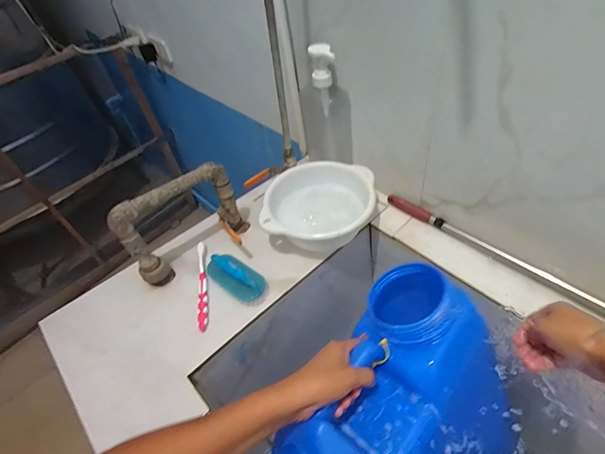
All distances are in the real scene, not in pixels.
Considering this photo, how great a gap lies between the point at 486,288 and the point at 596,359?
253 mm

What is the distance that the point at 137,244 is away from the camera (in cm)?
56.8

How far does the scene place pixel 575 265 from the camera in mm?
437

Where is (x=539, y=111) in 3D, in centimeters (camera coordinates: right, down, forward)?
(30.2, -14.7, 40.1)

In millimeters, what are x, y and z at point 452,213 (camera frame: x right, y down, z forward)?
(276, -24, 595)

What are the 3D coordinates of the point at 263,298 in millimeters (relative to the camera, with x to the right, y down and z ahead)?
(-62, 120, 581)

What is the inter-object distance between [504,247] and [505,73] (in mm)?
268

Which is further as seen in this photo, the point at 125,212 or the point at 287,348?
the point at 287,348

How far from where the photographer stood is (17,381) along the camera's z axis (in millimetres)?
1502

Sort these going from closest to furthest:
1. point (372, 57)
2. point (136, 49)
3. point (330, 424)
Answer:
1. point (330, 424)
2. point (372, 57)
3. point (136, 49)

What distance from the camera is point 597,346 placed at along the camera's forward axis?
0.283 m

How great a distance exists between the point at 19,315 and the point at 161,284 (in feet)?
4.838

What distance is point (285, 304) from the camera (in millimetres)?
604

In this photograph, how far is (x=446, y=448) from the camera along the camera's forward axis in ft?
1.310

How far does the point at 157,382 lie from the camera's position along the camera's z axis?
522 millimetres

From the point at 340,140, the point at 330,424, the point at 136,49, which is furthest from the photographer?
the point at 136,49

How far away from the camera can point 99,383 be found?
0.526 m

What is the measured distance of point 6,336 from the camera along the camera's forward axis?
1.605 metres

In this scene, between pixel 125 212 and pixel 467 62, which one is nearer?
pixel 467 62

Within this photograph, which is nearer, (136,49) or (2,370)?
(136,49)

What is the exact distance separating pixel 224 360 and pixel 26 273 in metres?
1.794

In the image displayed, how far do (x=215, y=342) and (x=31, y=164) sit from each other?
4.471ft

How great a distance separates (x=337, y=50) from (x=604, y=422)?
0.645 m
